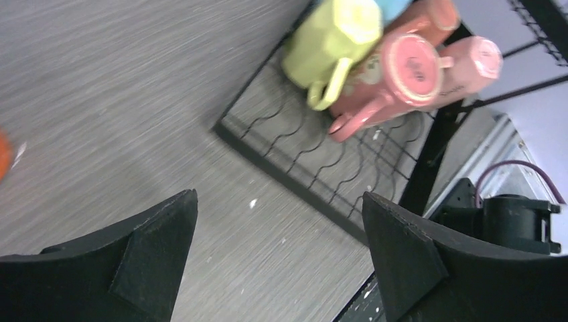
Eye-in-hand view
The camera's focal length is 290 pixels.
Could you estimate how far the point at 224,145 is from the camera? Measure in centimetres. around 36.0 centimetres
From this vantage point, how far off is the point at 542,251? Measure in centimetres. around 34.2 centimetres
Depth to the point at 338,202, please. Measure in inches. around 15.3 inches
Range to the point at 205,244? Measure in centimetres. around 33.3 centimetres
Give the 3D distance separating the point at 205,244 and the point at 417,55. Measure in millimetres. around 320 millimetres
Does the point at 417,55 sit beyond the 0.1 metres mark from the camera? yep
